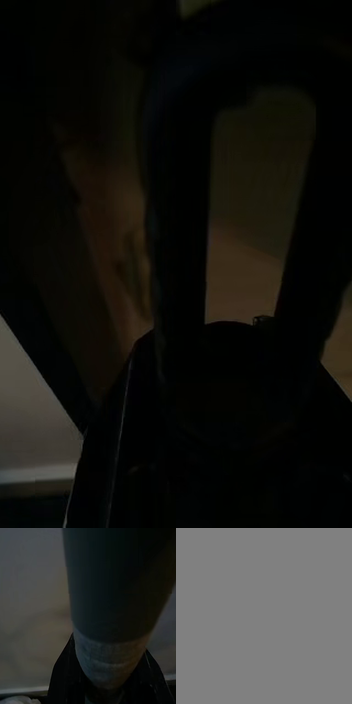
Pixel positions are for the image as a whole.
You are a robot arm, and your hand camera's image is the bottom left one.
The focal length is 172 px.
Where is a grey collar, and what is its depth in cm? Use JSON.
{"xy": [108, 660], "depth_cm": 5.7}
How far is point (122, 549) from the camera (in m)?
0.04
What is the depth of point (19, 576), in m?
0.23
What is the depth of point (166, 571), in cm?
4.7
